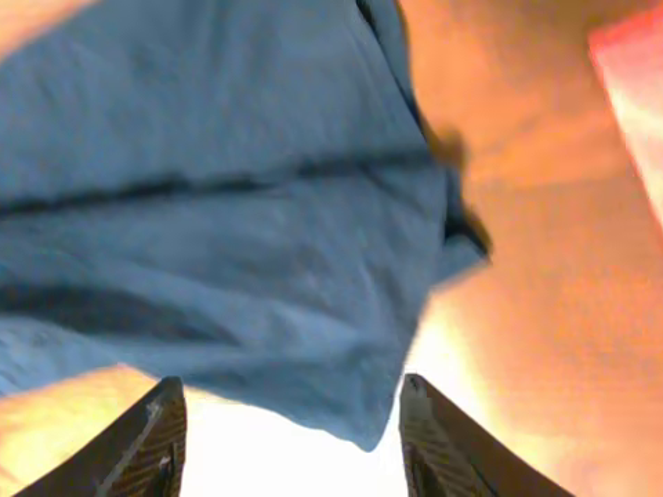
How far does the shorts at pixel (198, 249) lie from the point of view of this shot, in cm? Reply in plain English.
Depth: 34.9 cm.
Is the surface at (636, 269) or is the surface at (214, 176) the farther one from the camera? Reply in plain English.
I'd go with the surface at (214, 176).
Camera distance of the surface at (261, 93), in cm? Reply in plain English.
Roughly 33.7 cm from the viewpoint.
Of the surface at (560, 69) and the surface at (176, 206), which one is farther from the camera? Reply in plain English.
The surface at (176, 206), it's more distant.
Less than 10 cm from the camera: is that where the surface at (540, 349) is? (Y/N)
N
Is the surface at (278, 315) in excess of 70 cm from the lens? (Y/N)
N
Find the real distance, not the image one, between the shorts at pixel (198, 249) and the surface at (278, 315). Answer in cm. Reply in plain English.
I'd say 8.4 cm.
